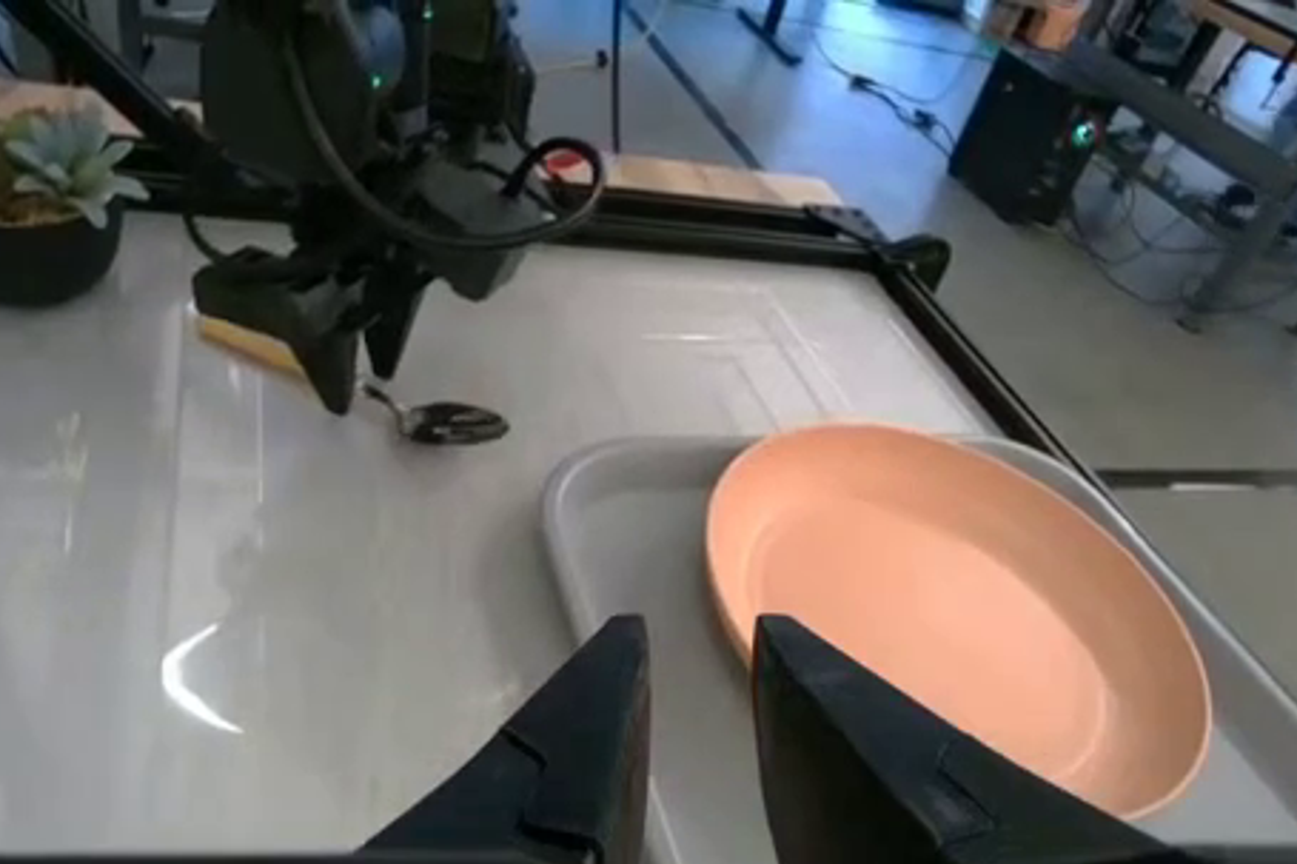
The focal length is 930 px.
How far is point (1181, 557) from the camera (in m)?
2.08
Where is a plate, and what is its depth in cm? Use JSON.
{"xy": [887, 537], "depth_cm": 50.6}
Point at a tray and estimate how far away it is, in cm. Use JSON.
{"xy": [1275, 794], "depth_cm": 44.0}
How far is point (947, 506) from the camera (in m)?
0.53
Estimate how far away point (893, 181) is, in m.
3.50
